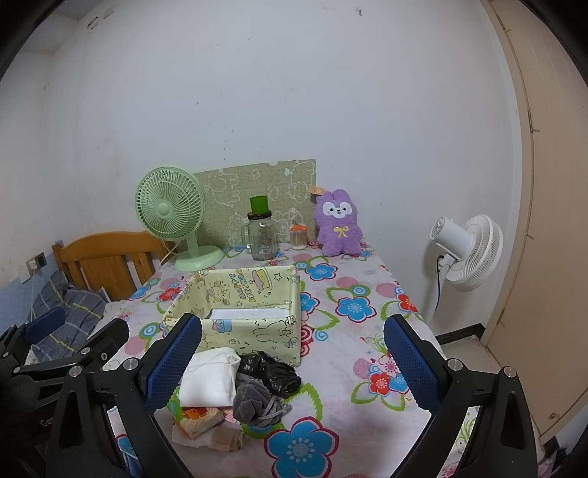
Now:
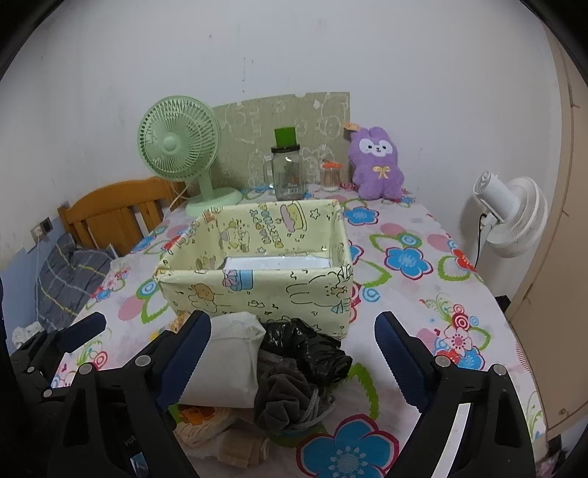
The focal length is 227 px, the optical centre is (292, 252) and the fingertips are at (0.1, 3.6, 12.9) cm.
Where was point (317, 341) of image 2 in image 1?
[275, 366]
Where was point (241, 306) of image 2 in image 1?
[224, 343]
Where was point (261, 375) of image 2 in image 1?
[238, 386]
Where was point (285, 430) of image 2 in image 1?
[254, 424]
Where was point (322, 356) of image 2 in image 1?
[278, 375]
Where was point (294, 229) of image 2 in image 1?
[262, 288]
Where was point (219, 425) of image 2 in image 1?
[210, 421]
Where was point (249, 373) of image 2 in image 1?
[230, 384]
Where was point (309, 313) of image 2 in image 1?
[270, 348]
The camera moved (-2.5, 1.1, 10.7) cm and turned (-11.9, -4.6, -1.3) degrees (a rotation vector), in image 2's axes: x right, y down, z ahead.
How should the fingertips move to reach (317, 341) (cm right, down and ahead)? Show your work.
In image 1: (275, 366)
Lens distortion: too large to triangulate
Depth ≈ 19.1 cm
Right of the camera ≈ 2.2 cm
Down from the camera ≈ 8.0 cm
Offset = (right, down, depth) − fingertips = (2.2, 8.0, 19.1) − (0.1, 3.6, 12.9) = (2.1, 4.4, 6.2) cm
Between the fingers? no
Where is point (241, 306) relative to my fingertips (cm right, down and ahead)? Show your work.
In image 1: (224, 343)
Lens distortion: too large to triangulate
Depth ≈ 21.1 cm
Right of the camera ≈ -4.9 cm
Down from the camera ≈ 5.3 cm
Offset = (right, down, depth) − fingertips = (-4.9, 5.3, 21.1) − (0.1, 3.6, 12.9) = (-5.0, 1.7, 8.2) cm
Between the fingers? no
